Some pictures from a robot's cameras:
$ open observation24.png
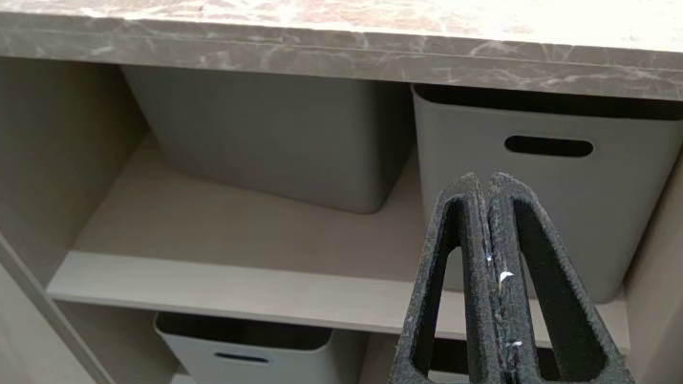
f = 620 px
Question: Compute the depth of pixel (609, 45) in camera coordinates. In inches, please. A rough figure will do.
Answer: 15 inches

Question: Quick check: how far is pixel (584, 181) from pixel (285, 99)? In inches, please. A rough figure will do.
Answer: 14 inches

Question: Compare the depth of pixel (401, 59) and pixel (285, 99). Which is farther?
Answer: Pixel (285, 99)

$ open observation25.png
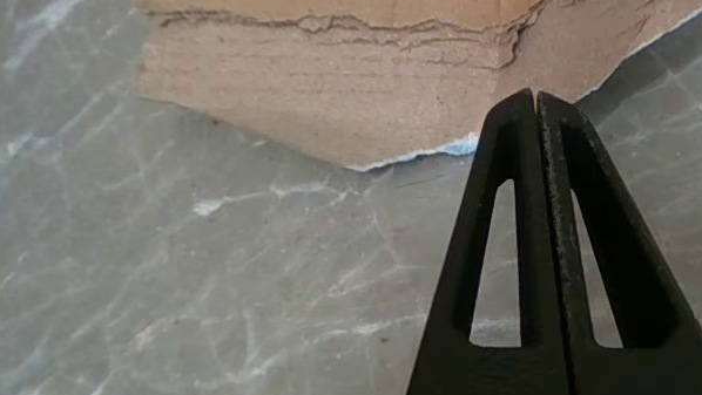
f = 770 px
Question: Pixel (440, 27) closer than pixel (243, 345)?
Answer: Yes

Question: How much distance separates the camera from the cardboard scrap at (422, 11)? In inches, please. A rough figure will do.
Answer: 7 inches

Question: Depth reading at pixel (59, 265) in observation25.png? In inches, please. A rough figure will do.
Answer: 10 inches

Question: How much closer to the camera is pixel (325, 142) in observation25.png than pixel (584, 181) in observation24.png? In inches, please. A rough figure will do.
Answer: 15 inches

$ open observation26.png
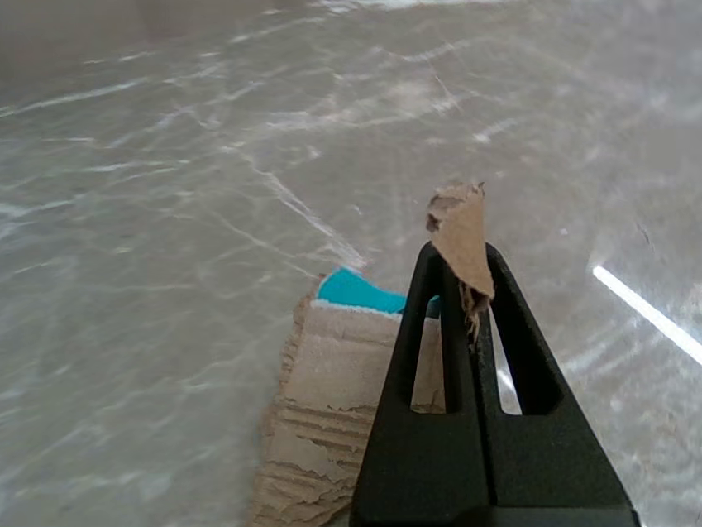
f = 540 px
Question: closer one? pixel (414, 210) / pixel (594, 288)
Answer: Pixel (594, 288)

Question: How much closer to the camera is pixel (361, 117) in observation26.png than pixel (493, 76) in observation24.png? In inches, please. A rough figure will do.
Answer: 3 inches

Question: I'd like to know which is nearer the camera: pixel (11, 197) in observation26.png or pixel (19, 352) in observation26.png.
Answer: Pixel (19, 352) in observation26.png

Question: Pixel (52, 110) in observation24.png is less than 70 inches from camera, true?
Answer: Yes

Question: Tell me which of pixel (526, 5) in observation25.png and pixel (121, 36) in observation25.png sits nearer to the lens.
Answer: Pixel (526, 5) in observation25.png

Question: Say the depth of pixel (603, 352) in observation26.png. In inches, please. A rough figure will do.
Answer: 8 inches

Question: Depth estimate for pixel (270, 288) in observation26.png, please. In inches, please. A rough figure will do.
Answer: 9 inches

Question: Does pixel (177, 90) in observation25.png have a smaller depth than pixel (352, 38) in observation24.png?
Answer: Yes

